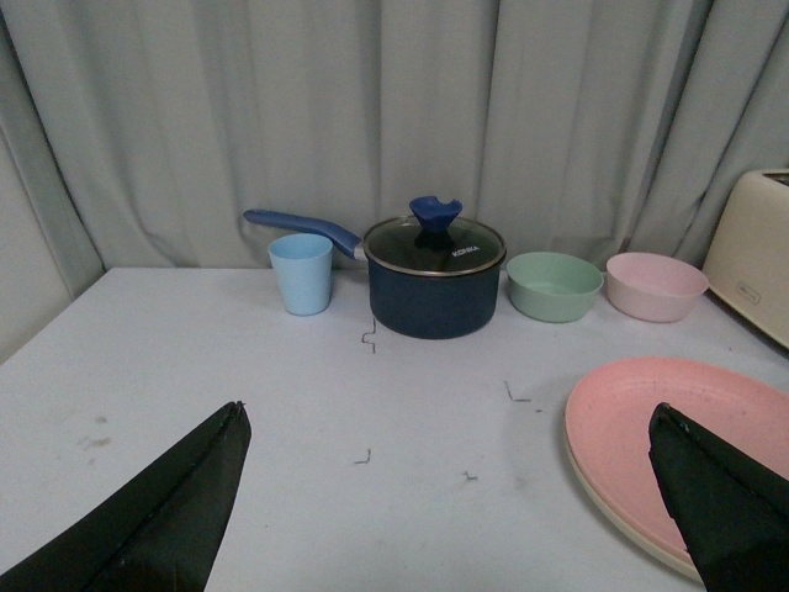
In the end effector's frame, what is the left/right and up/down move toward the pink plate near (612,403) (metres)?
right 0.192 and down 0.237
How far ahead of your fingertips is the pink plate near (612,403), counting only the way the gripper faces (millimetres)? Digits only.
267
